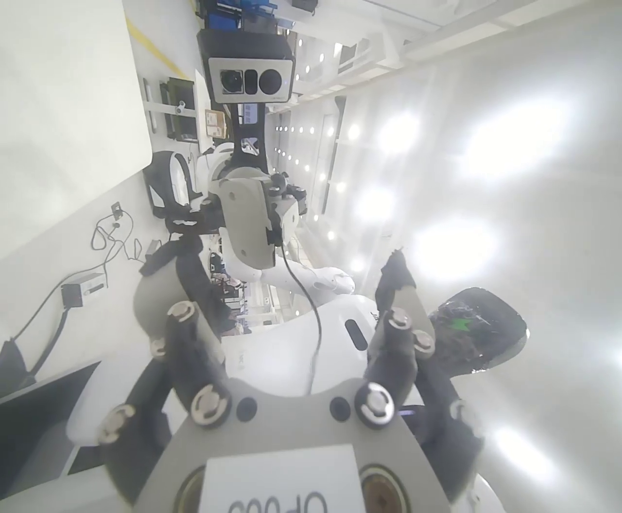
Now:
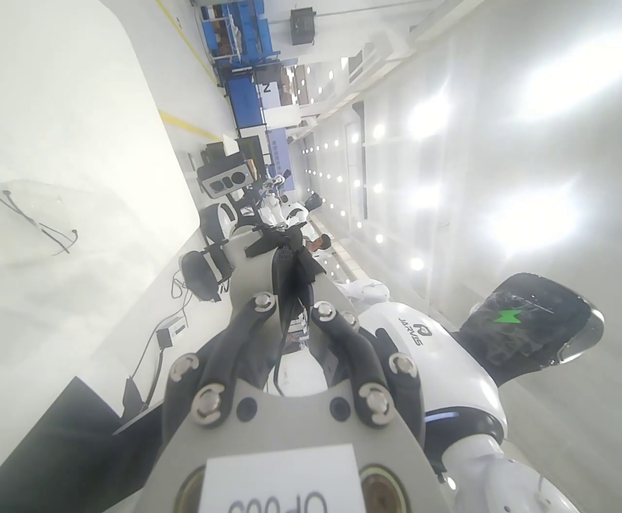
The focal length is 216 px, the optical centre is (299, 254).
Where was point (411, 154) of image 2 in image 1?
[376, 164]
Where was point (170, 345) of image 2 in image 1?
[79, 305]
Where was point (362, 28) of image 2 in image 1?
[362, 21]
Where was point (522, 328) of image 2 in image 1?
[470, 336]
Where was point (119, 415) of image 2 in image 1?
out of view
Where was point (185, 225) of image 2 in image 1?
[134, 156]
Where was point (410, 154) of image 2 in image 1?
[376, 163]
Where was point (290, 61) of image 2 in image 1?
[284, 22]
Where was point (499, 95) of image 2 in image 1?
[457, 135]
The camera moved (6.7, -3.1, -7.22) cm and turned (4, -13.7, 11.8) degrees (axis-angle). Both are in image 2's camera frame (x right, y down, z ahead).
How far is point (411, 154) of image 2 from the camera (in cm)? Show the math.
In image 1: (376, 164)
Lens distortion: small
Corrected for the turn = (376, 164) rotated by (-4, 13.7, -11.8) degrees = (416, 152)
Parallax in x = 416 - 411 = 5 px, too small to triangulate
Estimated depth ~ 489.9 cm
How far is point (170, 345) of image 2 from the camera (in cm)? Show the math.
In image 1: (79, 305)
Lens distortion: small
Corrected for the turn = (79, 305) rotated by (-4, 13.7, -11.8) degrees = (174, 344)
Parallax in x = 174 - 170 = 4 px, too small to triangulate
Estimated depth ~ 144.9 cm
